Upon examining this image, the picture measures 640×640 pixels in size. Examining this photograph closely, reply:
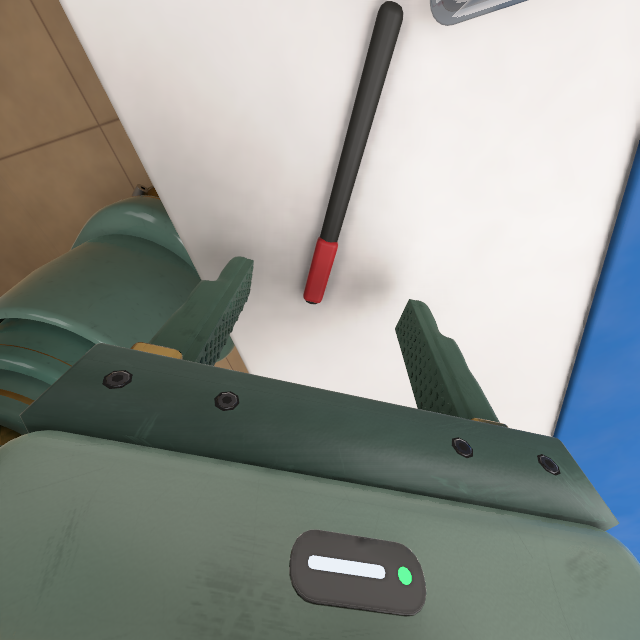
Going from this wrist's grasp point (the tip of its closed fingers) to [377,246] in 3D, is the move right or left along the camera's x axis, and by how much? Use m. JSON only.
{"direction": "right", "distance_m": 0.028}

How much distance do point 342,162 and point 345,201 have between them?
17mm

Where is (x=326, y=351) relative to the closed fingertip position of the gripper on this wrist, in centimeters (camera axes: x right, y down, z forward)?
(0.0, 3.5, 5.8)

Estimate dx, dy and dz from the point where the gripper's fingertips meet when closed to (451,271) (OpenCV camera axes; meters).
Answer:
(0.072, -0.016, 0.021)

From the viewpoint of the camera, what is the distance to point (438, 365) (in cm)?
10.9

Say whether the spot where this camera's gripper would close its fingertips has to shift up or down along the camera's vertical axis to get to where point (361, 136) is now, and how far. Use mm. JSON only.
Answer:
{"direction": "up", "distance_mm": 69}

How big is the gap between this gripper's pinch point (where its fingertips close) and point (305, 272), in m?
0.033

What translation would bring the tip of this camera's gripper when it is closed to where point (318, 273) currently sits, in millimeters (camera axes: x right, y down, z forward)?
(-5, -14, 15)

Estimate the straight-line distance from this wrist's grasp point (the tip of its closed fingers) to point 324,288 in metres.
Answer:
0.023

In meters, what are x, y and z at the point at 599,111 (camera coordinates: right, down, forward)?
(0.122, -0.091, 0.129)

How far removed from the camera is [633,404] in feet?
0.714

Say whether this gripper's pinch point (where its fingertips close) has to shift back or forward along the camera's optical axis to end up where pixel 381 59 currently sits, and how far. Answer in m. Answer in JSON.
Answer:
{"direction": "back", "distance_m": 0.036}

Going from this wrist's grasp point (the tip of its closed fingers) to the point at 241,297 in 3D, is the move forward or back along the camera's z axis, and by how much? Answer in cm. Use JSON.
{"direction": "back", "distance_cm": 2.1}

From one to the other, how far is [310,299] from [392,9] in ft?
0.416

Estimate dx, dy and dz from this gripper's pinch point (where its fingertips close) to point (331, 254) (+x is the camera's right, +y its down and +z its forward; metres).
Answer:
(0.002, -0.023, 0.009)

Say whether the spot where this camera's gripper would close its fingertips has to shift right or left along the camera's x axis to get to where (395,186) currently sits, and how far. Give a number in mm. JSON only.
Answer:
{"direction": "right", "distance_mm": 34}

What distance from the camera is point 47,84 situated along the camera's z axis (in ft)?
2.353

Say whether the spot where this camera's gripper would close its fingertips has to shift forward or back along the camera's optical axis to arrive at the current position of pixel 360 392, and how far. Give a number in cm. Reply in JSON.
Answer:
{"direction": "forward", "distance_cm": 8.0}

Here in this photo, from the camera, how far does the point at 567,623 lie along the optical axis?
0.137 feet
